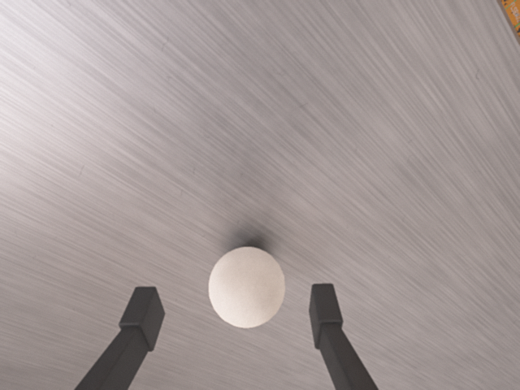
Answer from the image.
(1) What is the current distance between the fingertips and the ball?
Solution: The gap is 2.1 centimetres.
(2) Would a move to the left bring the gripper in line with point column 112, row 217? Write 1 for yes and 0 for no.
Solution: 1
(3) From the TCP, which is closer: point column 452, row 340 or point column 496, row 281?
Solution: Go with point column 496, row 281.
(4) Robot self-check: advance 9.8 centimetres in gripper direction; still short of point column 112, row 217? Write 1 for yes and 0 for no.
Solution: 0
